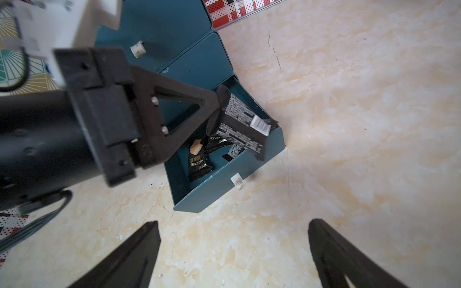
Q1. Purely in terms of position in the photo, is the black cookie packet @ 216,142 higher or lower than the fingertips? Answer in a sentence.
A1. The black cookie packet @ 216,142 is higher in the photo.

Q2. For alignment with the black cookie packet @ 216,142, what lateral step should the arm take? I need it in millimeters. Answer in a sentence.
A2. The lateral shift required before the jaws line up with the black cookie packet @ 216,142 is 30 mm left.

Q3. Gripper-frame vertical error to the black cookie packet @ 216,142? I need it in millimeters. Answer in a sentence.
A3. The gripper's vertical error to the black cookie packet @ 216,142, expressed in its own frame, is 49 mm down.

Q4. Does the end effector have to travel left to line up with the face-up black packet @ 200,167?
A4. yep

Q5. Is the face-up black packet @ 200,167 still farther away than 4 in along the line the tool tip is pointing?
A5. yep

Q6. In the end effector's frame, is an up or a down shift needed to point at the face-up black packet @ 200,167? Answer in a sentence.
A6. In the end effector's frame, the vertical direction toward the face-up black packet @ 200,167 is down.

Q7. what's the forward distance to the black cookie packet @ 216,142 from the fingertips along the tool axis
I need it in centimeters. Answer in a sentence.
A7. Along the tool axis, the black cookie packet @ 216,142 sits beyond the tool tip by 20.9 cm.

